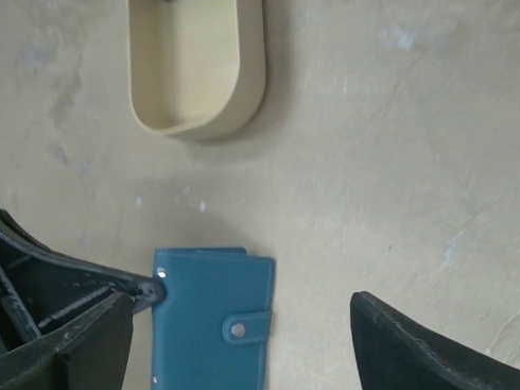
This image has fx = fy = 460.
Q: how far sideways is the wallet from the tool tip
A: 2.1 cm left
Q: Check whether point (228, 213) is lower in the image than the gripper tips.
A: no
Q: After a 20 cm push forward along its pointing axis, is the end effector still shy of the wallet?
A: no
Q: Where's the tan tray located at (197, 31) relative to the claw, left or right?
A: left
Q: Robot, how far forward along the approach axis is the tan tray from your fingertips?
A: ~28.8 cm
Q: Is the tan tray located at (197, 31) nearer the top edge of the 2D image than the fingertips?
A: yes
